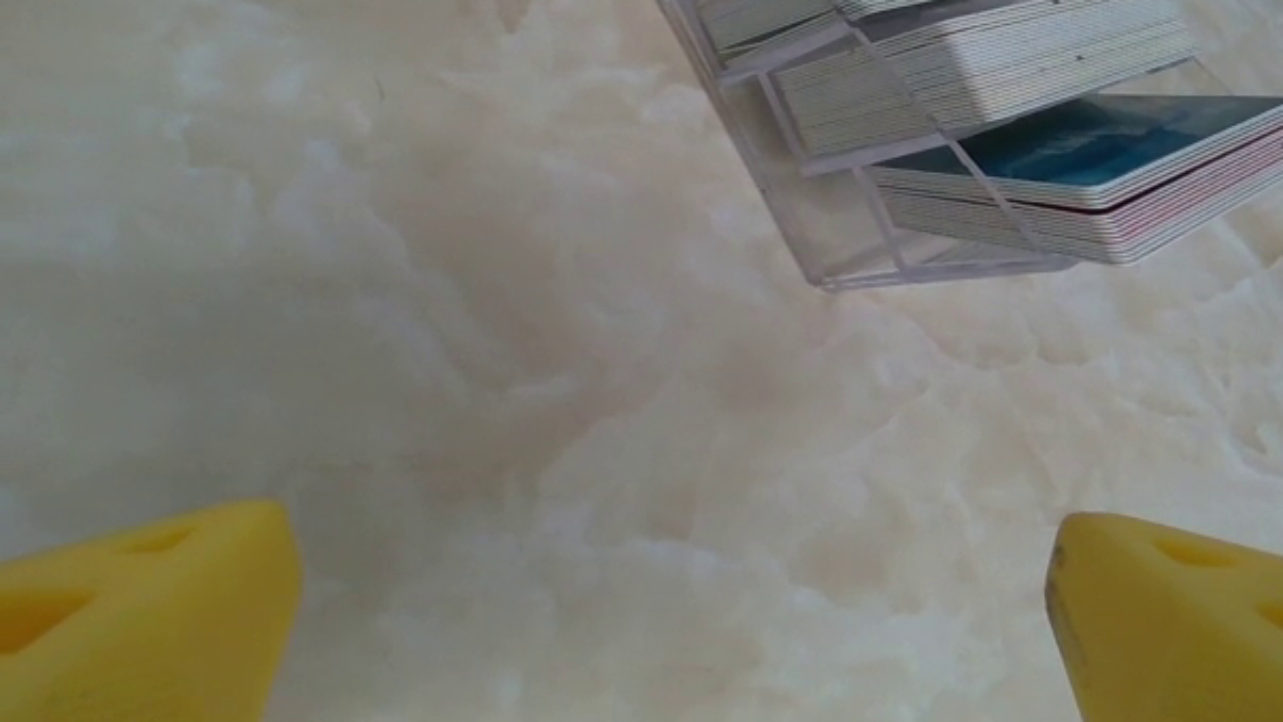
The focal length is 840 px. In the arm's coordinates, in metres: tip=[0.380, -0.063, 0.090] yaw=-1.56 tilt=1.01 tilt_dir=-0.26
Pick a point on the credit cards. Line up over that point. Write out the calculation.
Credit cards: at (998, 75)
Spot straight below the gripper: (505, 607)
Gap right in the picture ≈ 0.072 m
Gap up in the picture ≈ 0.095 m
Picture right, in the arm's axes = (cos(yaw), sin(yaw)) = (cos(-1.56), sin(-1.56)) = (0.011, -1.000)
Picture up, in the arm's axes = (-sin(yaw), cos(yaw)) = (1.000, 0.011)
Move = gap right × picture right + gap up × picture up = 0.072 × (0.011, -1.000) + 0.095 × (1.000, 0.011) = (0.096, -0.071) m
New position = tip + move = (0.380, -0.063) + (0.096, -0.071) = (0.476, -0.134) m
Length of the move = √(0.096² + (-0.071)²) = 0.119 m
Already lined up (within 0.02 m)? 0.119 ≥ 0.02, so no
